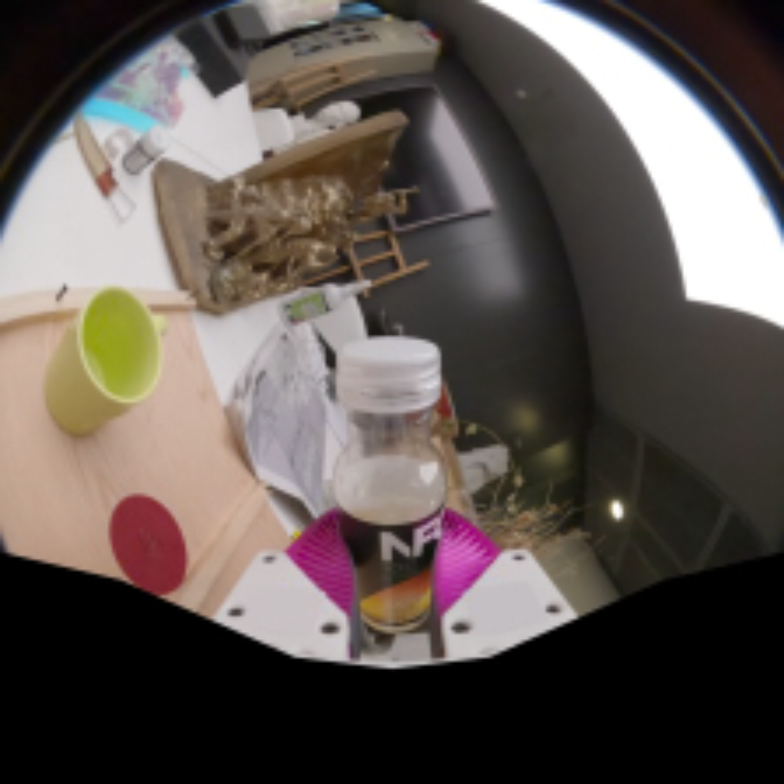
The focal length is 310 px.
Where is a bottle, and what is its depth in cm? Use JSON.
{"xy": [390, 481], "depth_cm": 10.5}
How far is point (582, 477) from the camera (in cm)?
310.4
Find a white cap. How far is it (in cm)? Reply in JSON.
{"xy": [372, 372], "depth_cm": 9.4}
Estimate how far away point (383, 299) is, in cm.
232.7
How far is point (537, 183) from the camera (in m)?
2.074
